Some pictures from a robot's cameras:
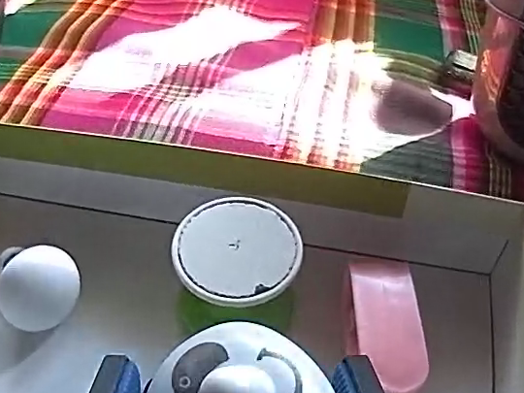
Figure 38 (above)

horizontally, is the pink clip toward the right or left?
Right.
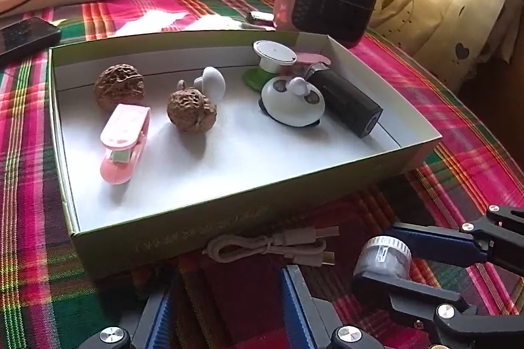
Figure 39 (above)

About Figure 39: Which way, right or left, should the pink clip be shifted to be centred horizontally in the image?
Right.
